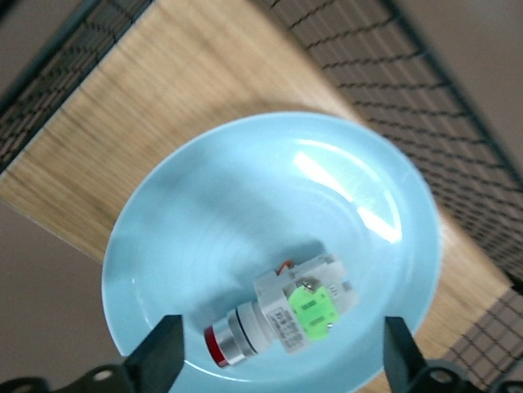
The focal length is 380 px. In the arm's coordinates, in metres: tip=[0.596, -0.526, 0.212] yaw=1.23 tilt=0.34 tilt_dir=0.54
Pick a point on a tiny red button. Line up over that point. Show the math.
Tiny red button: at (275, 318)
Spot straight below the gripper: (270, 300)
Error right in the image ≈ 0.002 m
Error up in the image ≈ -0.009 m
Image right, in the arm's axes = (cos(yaw), sin(yaw)) = (cos(1.23), sin(1.23)) = (0.334, 0.942)
Image up, in the arm's axes = (-sin(yaw), cos(yaw)) = (-0.942, 0.334)
Move = error right · image right + error up · image up = 0.002 · (0.334, 0.942) + (-0.009) · (-0.942, 0.334) = (0.009, -0.001) m
Goal = tip + move = (0.596, -0.526) + (0.009, -0.001) = (0.605, -0.527) m
Distance to move = √(0.009² + (-0.001)²) = 0.009 m
Lined up to begin with (within 0.02 m)? 0.009 < 0.02, so yes
